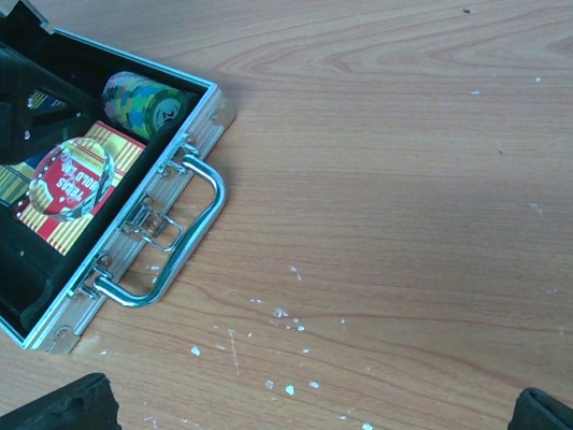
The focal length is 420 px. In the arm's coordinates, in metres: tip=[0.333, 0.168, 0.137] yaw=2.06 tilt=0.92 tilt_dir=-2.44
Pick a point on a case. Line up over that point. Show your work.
Case: pixel (44, 295)
Going straight down, the gripper lands at: (388, 418)
Error right in the image ≈ -0.196 m
Error up in the image ≈ 0.069 m
Image right, in the arm's axes = (cos(yaw), sin(yaw)) = (cos(2.06), sin(2.06)) = (-0.470, 0.883)
Image up, in the arm's axes = (-sin(yaw), cos(yaw)) = (-0.883, -0.470)
Move = error right × image right + error up × image up = -0.196 × (-0.470, 0.883) + 0.069 × (-0.883, -0.470) = (0.031, -0.205) m
Target = tip + move = (0.333, 0.168) + (0.031, -0.205) = (0.364, -0.037) m
Length of the move = √(0.031² + (-0.205)²) = 0.207 m
Lined up before the move (within 0.02 m)? 0.207 ≥ 0.02, so no
